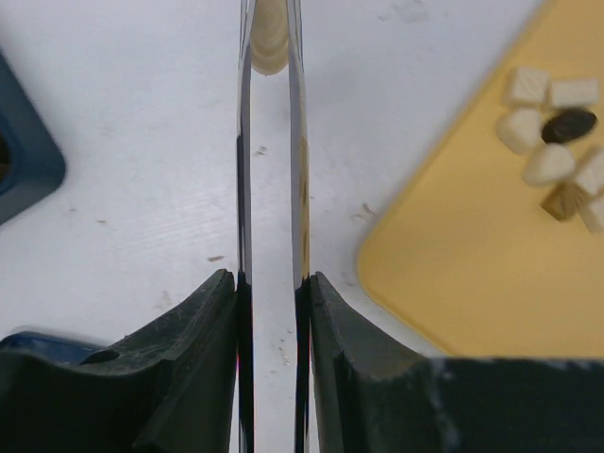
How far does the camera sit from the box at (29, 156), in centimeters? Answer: 28cm.
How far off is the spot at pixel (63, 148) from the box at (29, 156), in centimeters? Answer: 5cm.
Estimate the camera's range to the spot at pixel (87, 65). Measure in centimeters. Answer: 32cm.
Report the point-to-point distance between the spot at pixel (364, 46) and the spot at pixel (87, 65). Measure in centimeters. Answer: 22cm.
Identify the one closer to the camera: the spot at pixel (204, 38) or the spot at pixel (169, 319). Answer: The spot at pixel (169, 319).
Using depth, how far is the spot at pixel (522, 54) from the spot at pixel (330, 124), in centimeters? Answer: 15cm.
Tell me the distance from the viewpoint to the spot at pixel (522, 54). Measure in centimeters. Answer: 32cm.
